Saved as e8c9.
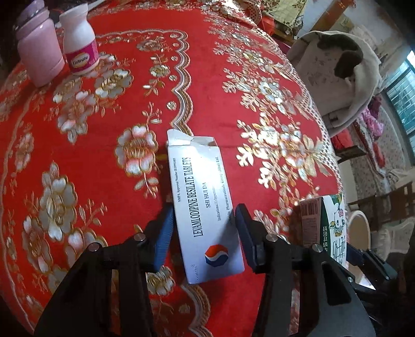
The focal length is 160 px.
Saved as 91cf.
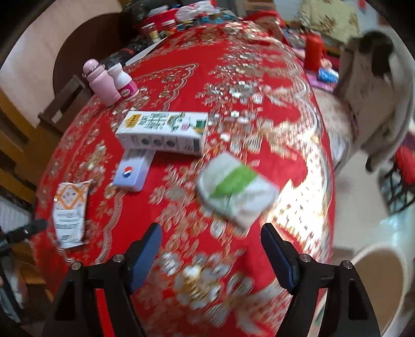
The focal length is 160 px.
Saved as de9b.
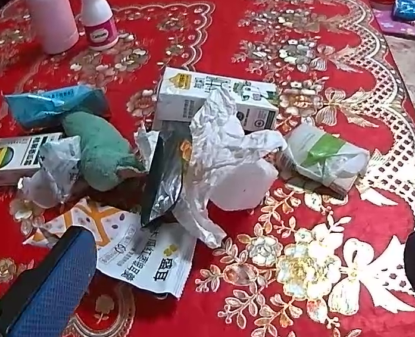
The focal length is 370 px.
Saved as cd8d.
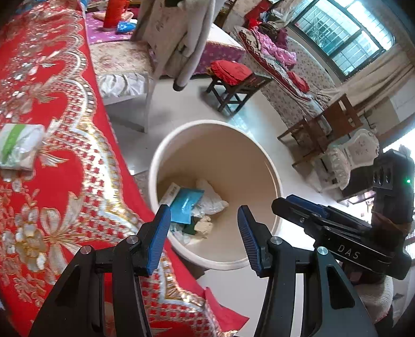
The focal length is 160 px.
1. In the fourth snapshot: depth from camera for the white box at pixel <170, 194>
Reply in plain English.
Close to 42.5 cm.
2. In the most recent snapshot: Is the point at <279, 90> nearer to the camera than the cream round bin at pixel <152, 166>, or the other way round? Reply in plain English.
I'd say the cream round bin at pixel <152, 166>.
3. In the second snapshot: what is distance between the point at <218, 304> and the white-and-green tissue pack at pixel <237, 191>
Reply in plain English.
About 11.8 cm.
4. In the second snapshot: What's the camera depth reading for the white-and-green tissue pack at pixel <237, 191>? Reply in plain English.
The white-and-green tissue pack at pixel <237, 191> sits about 15.2 cm away.
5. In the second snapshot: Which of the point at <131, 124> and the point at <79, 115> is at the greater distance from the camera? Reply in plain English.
My answer is the point at <79, 115>.
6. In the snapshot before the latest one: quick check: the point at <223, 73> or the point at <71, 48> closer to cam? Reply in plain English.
It's the point at <223, 73>.
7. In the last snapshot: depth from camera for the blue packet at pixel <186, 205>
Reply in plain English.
Around 42.8 cm.
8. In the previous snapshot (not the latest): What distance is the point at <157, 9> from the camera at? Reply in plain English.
61.9 cm or so.
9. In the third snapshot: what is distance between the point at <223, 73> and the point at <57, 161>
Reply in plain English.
It comes to 24.5 cm.
